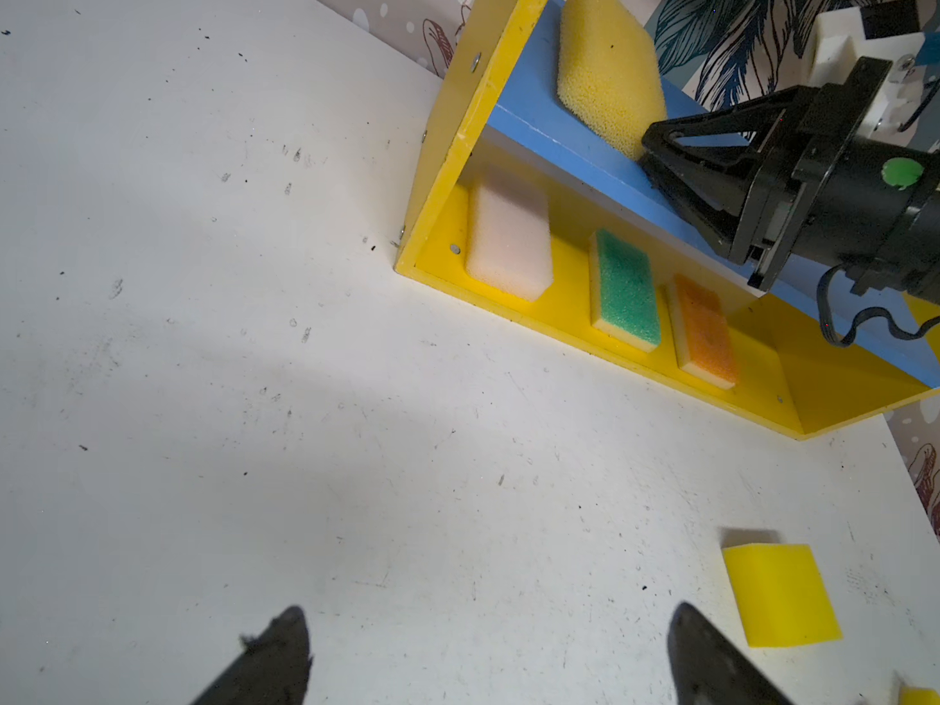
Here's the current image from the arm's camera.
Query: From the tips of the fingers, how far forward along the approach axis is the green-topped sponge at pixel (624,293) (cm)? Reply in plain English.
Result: Only counting the approach direction, the green-topped sponge at pixel (624,293) is forward of the fingertip plane by 34.3 centimetres.
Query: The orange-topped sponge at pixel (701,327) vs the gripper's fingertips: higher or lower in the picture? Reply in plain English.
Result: In the picture, the orange-topped sponge at pixel (701,327) appears higher than the gripper's fingertips.
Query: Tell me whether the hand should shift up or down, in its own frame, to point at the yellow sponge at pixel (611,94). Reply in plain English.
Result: In the end effector's frame, pointing straight at the yellow sponge at pixel (611,94) requires the gripper to move up.
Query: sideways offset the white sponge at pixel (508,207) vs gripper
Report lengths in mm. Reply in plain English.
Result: The side offset from the fingertips to the white sponge at pixel (508,207) works out to 24 millimetres to the right.
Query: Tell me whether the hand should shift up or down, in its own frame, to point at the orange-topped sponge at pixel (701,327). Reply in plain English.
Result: In the gripper's own frame, pointing straight at the orange-topped sponge at pixel (701,327) requires the gripper to move down.
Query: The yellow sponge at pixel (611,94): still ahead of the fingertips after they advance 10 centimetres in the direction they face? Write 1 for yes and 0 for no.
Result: 1
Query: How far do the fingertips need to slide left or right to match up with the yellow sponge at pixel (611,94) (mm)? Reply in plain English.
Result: The side offset from the fingertips to the yellow sponge at pixel (611,94) works out to 77 millimetres to the right.
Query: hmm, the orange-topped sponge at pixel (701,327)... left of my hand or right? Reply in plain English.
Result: Aligning the TCP with the orange-topped sponge at pixel (701,327) requires a shift to the right.
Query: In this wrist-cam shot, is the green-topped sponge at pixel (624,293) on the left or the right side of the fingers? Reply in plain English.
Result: From the hand's current position, the green-topped sponge at pixel (624,293) is to the right.
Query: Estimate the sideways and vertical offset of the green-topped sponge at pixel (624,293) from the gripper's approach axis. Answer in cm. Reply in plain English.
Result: To line the gripper up with the green-topped sponge at pixel (624,293) in its own frame, it should move 13.7 centimetres to the right and 3.2 centimetres down.
